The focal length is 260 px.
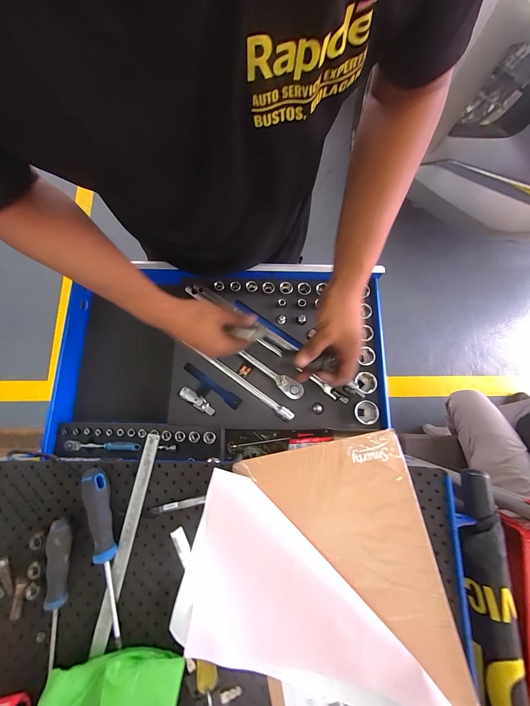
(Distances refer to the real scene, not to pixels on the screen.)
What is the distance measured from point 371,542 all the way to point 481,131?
124.7 cm

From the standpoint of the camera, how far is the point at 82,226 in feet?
1.10

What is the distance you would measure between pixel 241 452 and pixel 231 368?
15.4 cm

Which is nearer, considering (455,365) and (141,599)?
(141,599)

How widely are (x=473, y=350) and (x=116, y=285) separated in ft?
5.59

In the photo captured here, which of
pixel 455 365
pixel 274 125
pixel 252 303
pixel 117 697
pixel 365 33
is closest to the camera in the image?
pixel 365 33

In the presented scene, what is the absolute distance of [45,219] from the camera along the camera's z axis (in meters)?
0.31

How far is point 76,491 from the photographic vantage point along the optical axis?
354 mm

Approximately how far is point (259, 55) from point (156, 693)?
23.56 inches

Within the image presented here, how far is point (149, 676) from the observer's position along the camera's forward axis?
29.0 centimetres

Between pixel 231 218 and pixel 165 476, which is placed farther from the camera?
pixel 165 476

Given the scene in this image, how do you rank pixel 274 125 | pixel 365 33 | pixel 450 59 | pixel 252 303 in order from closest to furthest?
pixel 365 33 → pixel 274 125 → pixel 450 59 → pixel 252 303

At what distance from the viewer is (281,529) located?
334 mm

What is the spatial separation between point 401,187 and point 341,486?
391 millimetres

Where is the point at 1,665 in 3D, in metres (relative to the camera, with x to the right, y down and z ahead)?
(-0.316, 0.375, 0.307)

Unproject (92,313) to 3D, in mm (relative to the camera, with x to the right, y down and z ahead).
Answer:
(-365, -83, 542)

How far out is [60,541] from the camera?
12.59 inches

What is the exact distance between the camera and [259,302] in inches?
19.84

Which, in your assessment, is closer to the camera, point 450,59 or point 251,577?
point 450,59

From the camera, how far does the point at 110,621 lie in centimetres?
31.7

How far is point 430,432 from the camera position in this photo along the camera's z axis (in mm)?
1190

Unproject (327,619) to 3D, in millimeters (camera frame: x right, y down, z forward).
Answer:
(76, 324, 311)

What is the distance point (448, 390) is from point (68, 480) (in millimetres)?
1531
